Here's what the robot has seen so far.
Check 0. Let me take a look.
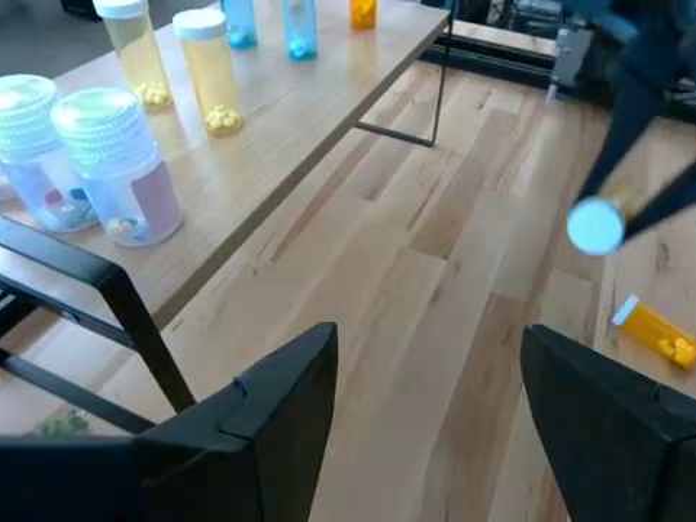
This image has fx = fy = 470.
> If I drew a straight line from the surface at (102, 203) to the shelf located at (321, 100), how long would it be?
Approx. 6.4 in
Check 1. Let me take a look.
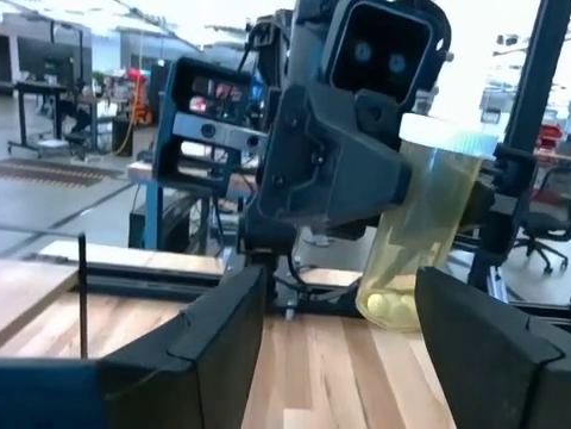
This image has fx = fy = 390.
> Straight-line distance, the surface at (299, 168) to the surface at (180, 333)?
Approx. 4.7 in
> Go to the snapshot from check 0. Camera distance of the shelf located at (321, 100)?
Approx. 12.3 in
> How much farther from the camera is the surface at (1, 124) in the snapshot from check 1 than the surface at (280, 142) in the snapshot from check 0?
185.5 in
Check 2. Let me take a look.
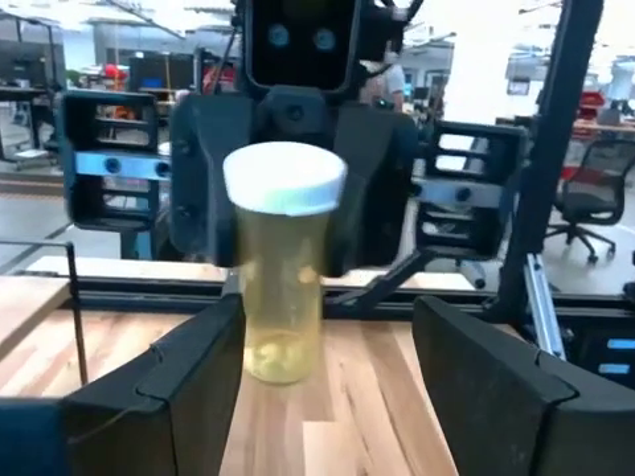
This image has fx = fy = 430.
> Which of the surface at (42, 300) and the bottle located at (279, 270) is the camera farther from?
The surface at (42, 300)
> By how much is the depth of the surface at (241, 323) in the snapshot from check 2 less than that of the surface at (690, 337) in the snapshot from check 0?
9.1 in
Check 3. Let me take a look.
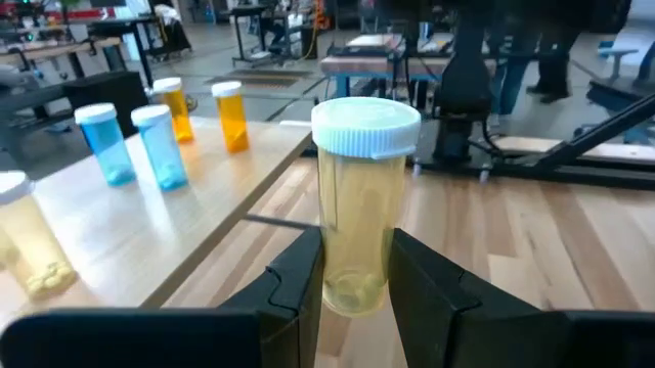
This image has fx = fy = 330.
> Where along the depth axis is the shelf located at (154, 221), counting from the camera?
Approx. 8.8 in
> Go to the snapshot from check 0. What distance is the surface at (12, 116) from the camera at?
Approx. 7.5 in
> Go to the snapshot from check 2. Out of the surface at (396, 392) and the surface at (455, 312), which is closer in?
The surface at (455, 312)
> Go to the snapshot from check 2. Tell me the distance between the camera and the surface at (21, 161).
Approx. 178.1 in
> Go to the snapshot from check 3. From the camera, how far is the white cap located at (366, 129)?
Approx. 3.0 in
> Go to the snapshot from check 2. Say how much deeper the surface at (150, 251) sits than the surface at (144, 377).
Approx. 62.2 in
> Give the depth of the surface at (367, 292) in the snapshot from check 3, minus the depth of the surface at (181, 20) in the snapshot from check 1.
-180.9 in
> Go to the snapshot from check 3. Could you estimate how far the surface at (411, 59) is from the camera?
Approx. 60.4 in
